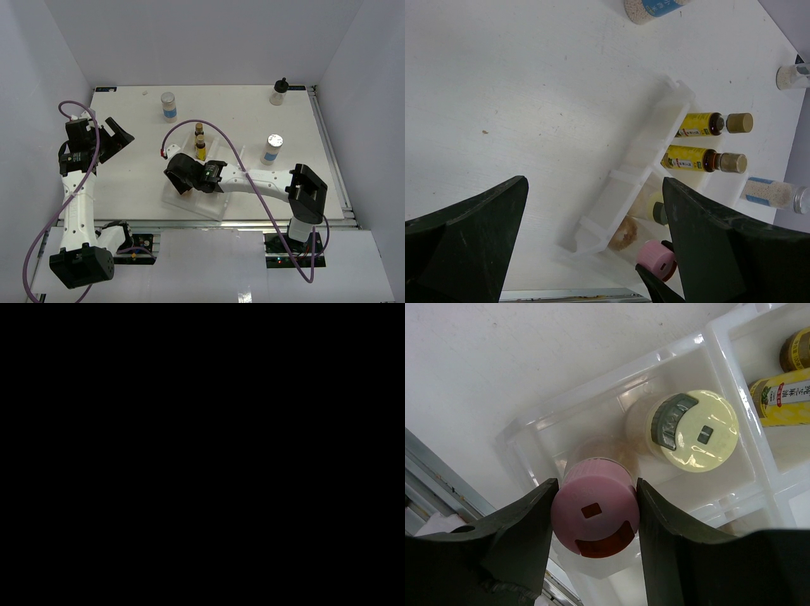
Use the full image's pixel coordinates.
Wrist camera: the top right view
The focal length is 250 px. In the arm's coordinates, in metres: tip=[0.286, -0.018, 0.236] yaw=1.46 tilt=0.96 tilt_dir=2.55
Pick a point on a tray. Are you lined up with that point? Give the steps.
Tray: pixel (620, 183)
Spot straight below the gripper: (509, 156)
Error right in the picture ≈ 0.157 m
Error up in the picture ≈ -0.046 m
Picture right, in the arm's axes = (cos(yaw), sin(yaw)) = (cos(1.46), sin(1.46)) = (0.111, 0.994)
Picture up, in the arm's axes = (-sin(yaw), cos(yaw)) = (-0.994, 0.111)
Move = error right × picture right + error up × picture up = 0.157 × (0.111, 0.994) + (-0.046) × (-0.994, 0.111) = (0.063, 0.151) m
Goal = tip + move = (0.286, -0.018) + (0.063, 0.151) = (0.349, 0.133) m
Length of the move = √(0.063² + 0.151²) = 0.164 m
Lined up (within 0.02 m)? 0.164 ≥ 0.02, so no
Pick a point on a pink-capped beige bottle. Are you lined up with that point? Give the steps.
Pink-capped beige bottle: pixel (656, 260)
Spot straight below the gripper: (509, 156)
Error right in the picture ≈ 0.156 m
Error up in the picture ≈ -0.136 m
Picture right, in the arm's axes = (cos(yaw), sin(yaw)) = (cos(1.46), sin(1.46)) = (0.111, 0.994)
Picture up, in the arm's axes = (-sin(yaw), cos(yaw)) = (-0.994, 0.111)
Move = error right × picture right + error up × picture up = 0.156 × (0.111, 0.994) + (-0.136) × (-0.994, 0.111) = (0.152, 0.140) m
Goal = tip + move = (0.286, -0.018) + (0.152, 0.140) = (0.438, 0.122) m
Length of the move = √(0.152² + 0.140²) = 0.207 m
Lined up (within 0.02 m)? 0.207 ≥ 0.02, so no
